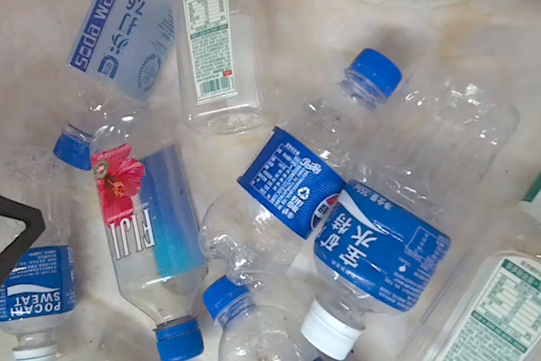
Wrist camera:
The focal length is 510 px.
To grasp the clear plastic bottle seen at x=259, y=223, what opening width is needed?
Roughly 5.0 centimetres.
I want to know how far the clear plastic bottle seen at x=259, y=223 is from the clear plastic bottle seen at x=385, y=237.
Roughly 7.7 centimetres.
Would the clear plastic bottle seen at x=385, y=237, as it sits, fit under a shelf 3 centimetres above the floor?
No.
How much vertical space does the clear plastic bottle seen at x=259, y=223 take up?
Roughly 5.8 centimetres.
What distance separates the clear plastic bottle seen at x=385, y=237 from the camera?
Roughly 26.7 centimetres.
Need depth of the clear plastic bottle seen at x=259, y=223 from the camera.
Roughly 31.4 centimetres.
